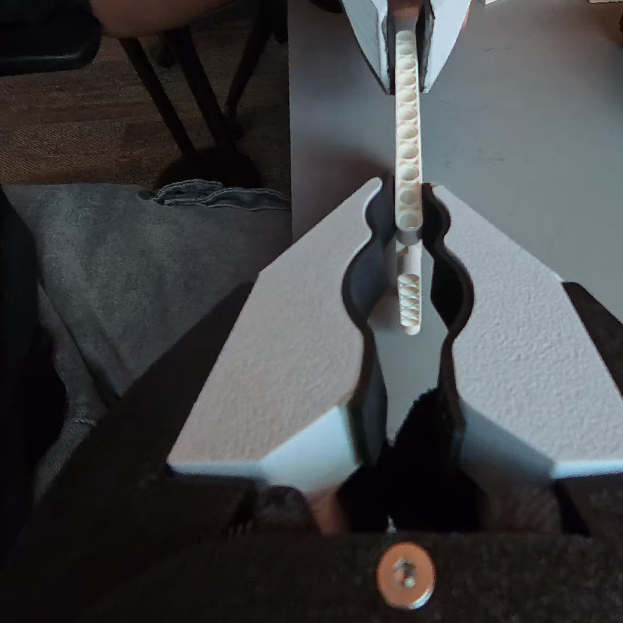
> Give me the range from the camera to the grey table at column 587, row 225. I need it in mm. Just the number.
199
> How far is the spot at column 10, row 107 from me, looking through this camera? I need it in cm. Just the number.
140.8
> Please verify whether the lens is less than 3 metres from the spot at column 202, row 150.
yes
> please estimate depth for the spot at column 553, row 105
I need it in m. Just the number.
0.233
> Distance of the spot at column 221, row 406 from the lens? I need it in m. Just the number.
0.079
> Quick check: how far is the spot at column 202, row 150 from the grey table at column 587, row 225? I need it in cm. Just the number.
113.1
